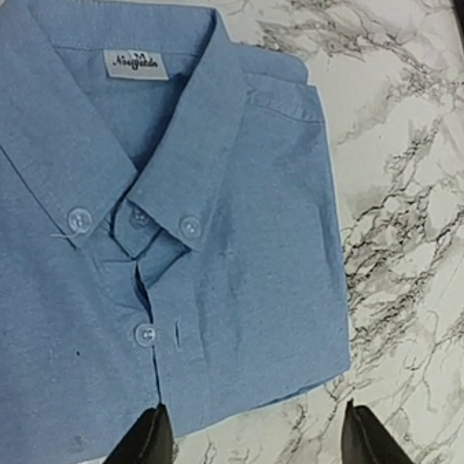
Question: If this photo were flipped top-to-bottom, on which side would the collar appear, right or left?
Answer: left

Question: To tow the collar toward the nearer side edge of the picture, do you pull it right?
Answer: no

